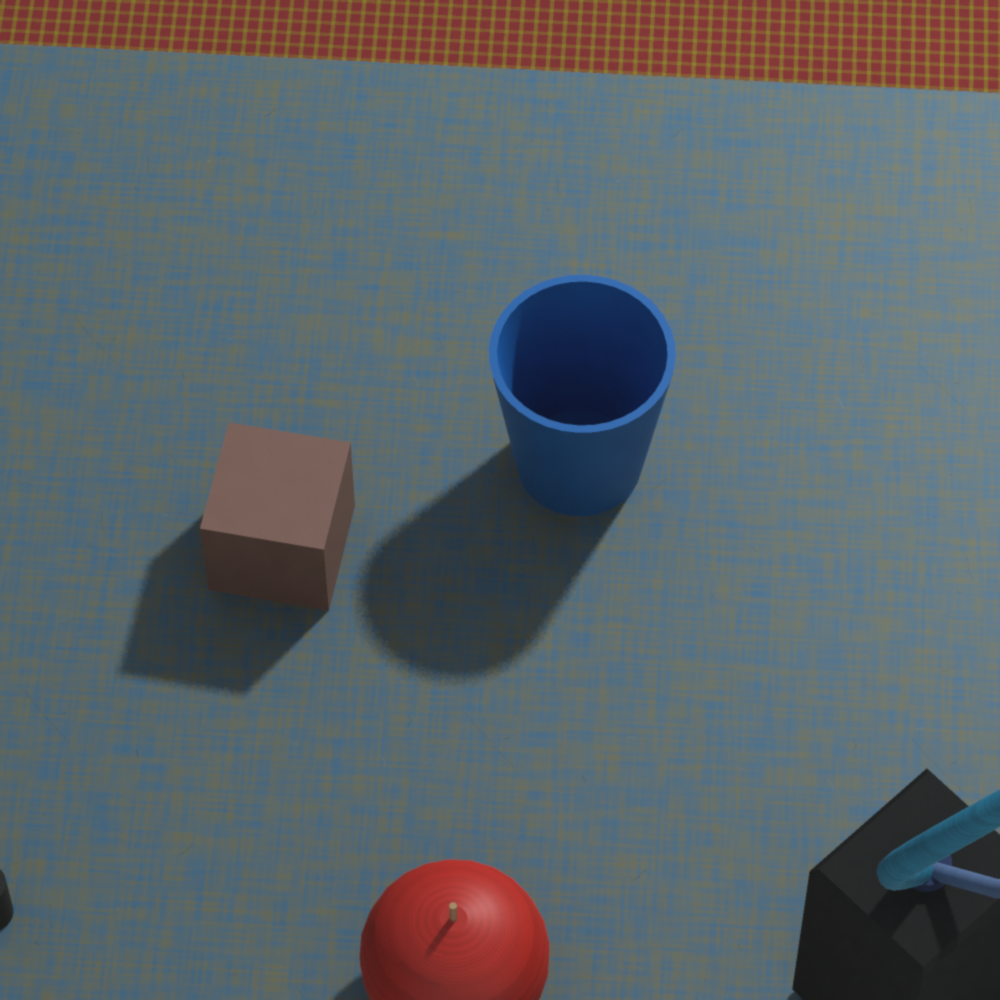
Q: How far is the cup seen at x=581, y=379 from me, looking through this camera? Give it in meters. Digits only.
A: 1.51
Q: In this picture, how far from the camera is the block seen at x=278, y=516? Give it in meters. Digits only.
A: 1.45
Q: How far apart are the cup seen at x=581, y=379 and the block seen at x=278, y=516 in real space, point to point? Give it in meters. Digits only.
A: 0.13
